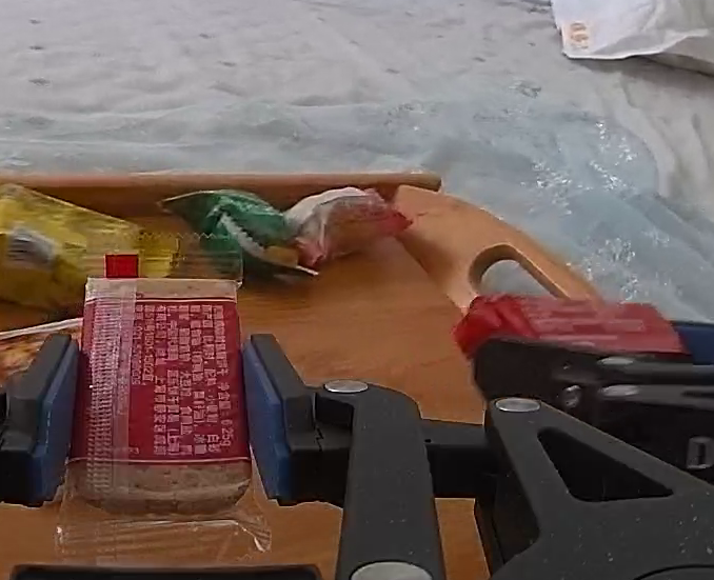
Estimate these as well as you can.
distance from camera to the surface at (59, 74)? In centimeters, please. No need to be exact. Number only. 50
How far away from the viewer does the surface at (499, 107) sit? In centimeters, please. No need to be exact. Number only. 52
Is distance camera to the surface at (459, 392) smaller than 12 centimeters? no
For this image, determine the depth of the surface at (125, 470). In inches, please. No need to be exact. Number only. 5
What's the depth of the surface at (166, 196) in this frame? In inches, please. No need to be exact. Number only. 14
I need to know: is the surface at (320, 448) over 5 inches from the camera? no
